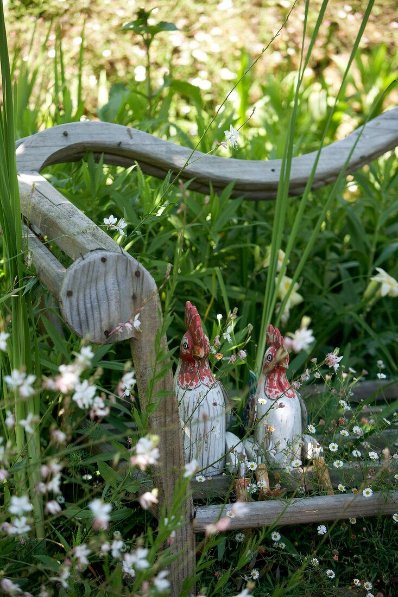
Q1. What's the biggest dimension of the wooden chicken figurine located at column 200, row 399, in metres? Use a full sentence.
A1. The physical length of the wooden chicken figurine located at column 200, row 399 comes to roughly 0.29 m.

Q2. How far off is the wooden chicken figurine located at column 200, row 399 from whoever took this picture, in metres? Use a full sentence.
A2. Measured from the camera, the wooden chicken figurine located at column 200, row 399 is 1.47 m away.

